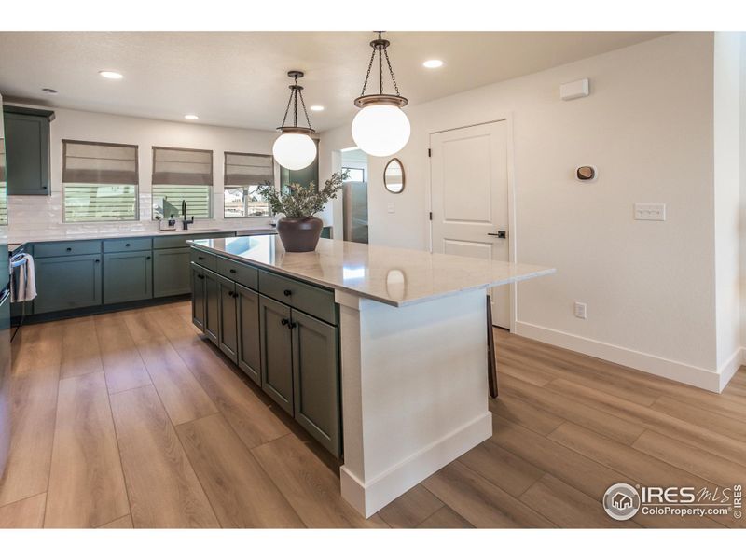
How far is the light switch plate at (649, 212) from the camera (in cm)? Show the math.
Opposite edges: (633, 211), (666, 212)
True span: about 22.8 cm
Span in pixels = sqrt((666 - 633)^2 + (212 - 211)^2) = 33 px
Focal length: about 420 px
Distance = focal length * true span / span in pixels = 420 * 22.8 / 33 = 290.2 cm
